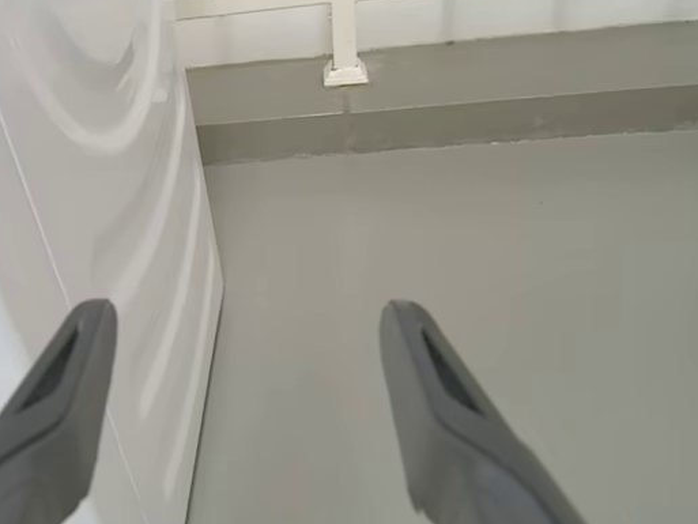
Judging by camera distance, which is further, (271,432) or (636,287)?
(636,287)

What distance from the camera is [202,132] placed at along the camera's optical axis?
101.7 cm

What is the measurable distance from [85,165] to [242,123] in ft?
2.21

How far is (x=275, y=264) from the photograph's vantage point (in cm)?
84.5

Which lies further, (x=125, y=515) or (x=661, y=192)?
(x=661, y=192)

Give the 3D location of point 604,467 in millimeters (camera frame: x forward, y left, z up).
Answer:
(614, -208, -170)

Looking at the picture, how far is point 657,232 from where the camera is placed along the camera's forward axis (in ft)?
2.83

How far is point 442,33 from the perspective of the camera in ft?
3.95

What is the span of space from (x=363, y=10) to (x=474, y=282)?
0.59 metres

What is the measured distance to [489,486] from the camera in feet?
0.26

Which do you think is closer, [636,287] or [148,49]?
[148,49]

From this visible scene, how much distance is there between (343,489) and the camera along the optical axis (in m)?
0.60

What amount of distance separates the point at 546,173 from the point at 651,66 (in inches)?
10.51

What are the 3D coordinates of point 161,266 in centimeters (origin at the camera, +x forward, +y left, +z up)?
(52.0, 15.0, -0.5)

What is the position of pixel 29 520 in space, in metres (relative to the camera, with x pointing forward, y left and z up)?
(0.067, 0.033, -0.027)

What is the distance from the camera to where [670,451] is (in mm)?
627

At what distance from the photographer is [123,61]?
1.414 ft

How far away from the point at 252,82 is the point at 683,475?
0.82 m

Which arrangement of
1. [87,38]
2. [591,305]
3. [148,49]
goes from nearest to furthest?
[87,38]
[148,49]
[591,305]

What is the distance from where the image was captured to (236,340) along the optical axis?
747mm

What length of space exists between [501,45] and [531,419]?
2.416ft

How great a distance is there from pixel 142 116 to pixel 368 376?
0.36 meters

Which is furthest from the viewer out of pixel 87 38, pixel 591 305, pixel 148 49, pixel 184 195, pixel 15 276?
pixel 591 305
